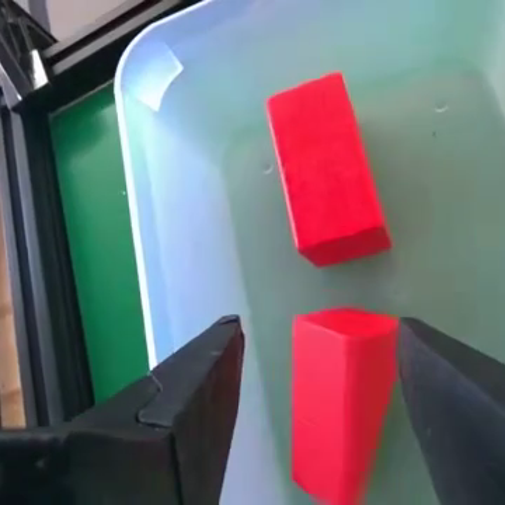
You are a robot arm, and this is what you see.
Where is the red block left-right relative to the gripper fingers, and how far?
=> 10 mm right.
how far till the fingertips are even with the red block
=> Around 20 mm.
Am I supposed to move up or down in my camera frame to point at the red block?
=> Down.
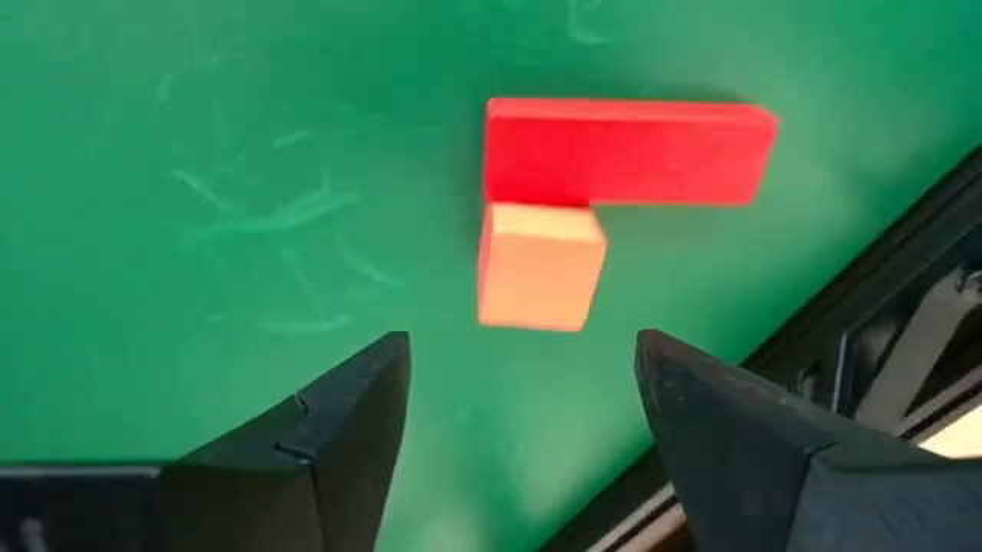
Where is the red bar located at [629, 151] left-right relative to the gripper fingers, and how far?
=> 23 mm right.
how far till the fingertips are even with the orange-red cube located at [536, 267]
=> Around 13 mm.
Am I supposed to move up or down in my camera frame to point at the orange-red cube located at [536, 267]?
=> Up.
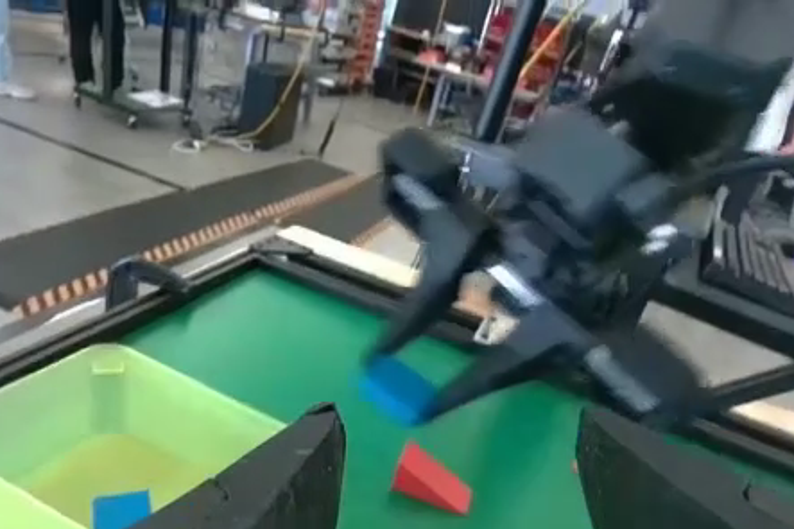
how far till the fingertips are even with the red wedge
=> Around 267 mm.
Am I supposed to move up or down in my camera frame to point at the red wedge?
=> Down.
